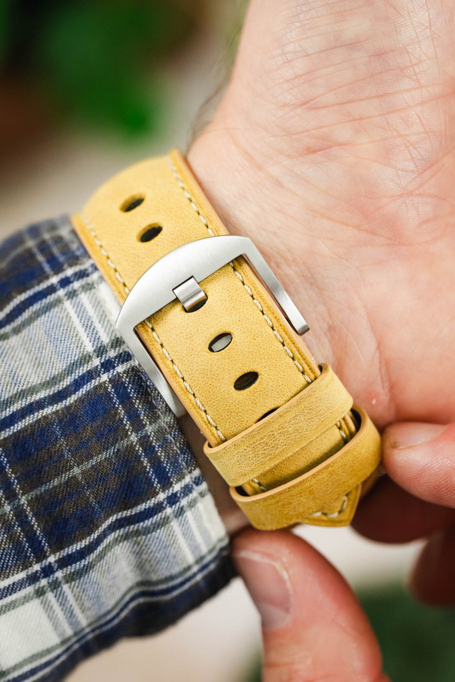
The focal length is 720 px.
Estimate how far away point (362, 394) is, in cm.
15.6
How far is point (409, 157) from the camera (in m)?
0.145
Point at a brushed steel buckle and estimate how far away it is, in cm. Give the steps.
Pixel: (177, 276)
Edges: (122, 335), (258, 252)
Size in the image = sqrt((258 - 122)^2 + (335 - 252)^2) = 159 px
Real size: about 2.9 cm
Depth = focal length * real size / size in the image = 720 * 2.9 / 159 = 13.1 cm
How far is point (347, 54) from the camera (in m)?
0.141
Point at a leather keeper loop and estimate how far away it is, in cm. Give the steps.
Pixel: (316, 482)
Edges: (252, 523), (380, 441)
Size in the image = sqrt((380 - 252)^2 + (523 - 441)^2) = 152 px
Real size: about 2.9 cm
Depth = focal length * real size / size in the image = 720 * 2.9 / 152 = 13.7 cm
